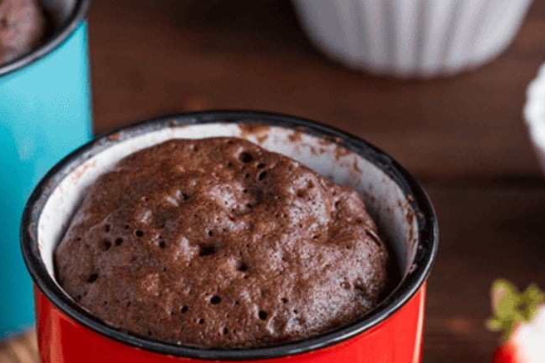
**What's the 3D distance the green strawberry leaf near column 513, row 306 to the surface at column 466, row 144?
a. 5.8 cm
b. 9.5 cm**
b.

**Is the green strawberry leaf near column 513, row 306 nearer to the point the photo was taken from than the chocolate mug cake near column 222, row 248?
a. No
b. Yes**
a.

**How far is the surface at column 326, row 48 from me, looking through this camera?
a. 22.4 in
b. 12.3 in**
a.

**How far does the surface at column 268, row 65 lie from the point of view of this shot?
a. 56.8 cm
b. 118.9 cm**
a.

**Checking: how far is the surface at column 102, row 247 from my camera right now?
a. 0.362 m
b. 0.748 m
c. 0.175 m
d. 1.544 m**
a.

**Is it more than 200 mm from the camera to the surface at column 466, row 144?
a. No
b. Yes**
b.

